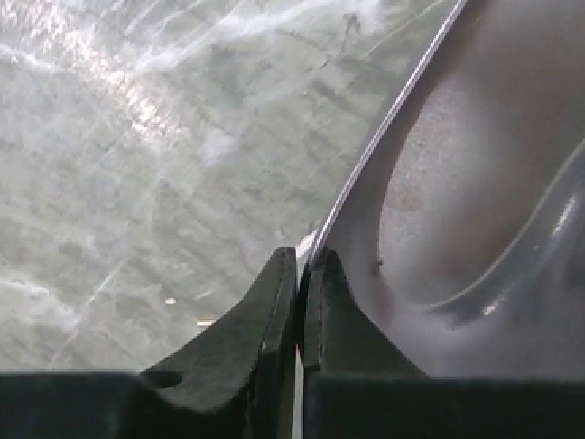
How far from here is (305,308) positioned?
106 mm

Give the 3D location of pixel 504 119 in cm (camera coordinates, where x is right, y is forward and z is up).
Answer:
(5.4, 15.4, 2.5)

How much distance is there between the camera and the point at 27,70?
17.4 cm

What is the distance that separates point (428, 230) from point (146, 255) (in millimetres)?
83

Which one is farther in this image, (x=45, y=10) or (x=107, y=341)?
(x=107, y=341)

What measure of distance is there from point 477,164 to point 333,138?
0.039 meters

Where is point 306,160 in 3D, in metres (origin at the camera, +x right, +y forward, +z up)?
(0.004, 0.172, 0.016)

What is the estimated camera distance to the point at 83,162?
0.181 m

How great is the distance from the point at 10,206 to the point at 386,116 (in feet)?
0.373

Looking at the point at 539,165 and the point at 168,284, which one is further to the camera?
the point at 168,284

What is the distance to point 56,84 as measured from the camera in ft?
0.571

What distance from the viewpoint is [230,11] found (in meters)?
0.161

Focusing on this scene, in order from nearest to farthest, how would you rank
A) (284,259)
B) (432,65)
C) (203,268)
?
(284,259) → (432,65) → (203,268)

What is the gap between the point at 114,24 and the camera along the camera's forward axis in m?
0.166

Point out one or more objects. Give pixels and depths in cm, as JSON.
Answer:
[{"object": "scoop", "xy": [571, 124], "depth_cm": 15.3}]

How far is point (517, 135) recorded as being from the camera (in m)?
0.155

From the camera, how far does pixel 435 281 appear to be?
0.544ft

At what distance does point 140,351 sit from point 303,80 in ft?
0.326
